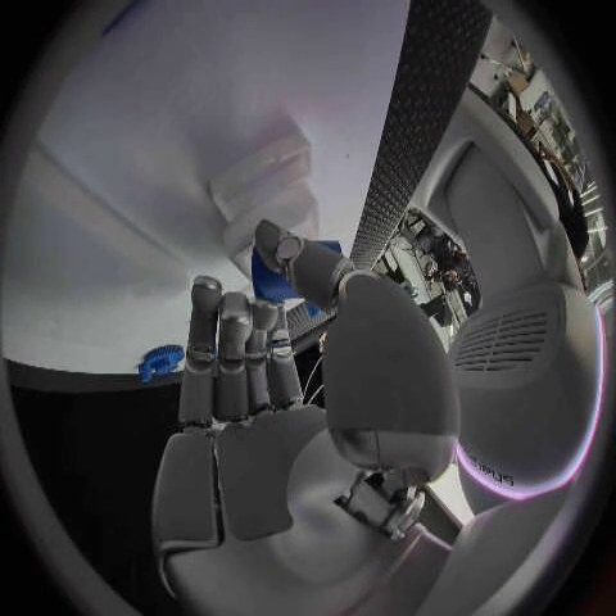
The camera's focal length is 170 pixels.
Measured from the camera, the spot at (415, 257) is 229.2 centimetres away.
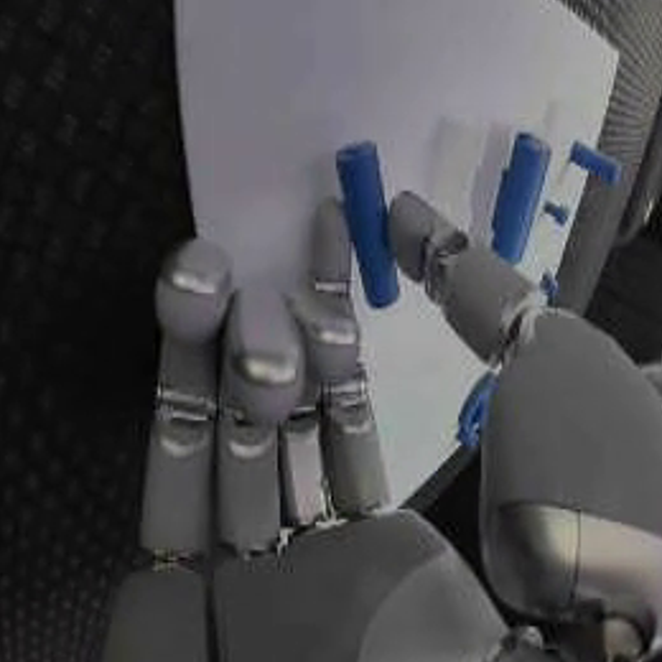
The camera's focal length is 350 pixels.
Measured from the camera, the spot at (406, 291) is 18.4 centimetres away.
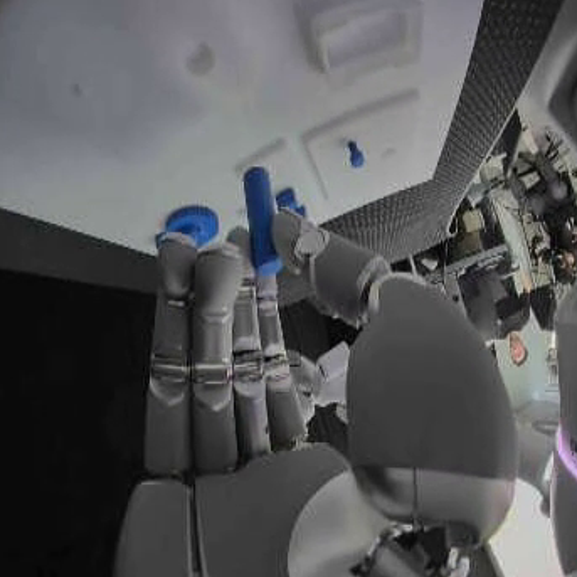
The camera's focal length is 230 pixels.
Measured from the camera, the spot at (364, 68) is 13.4 centimetres away.
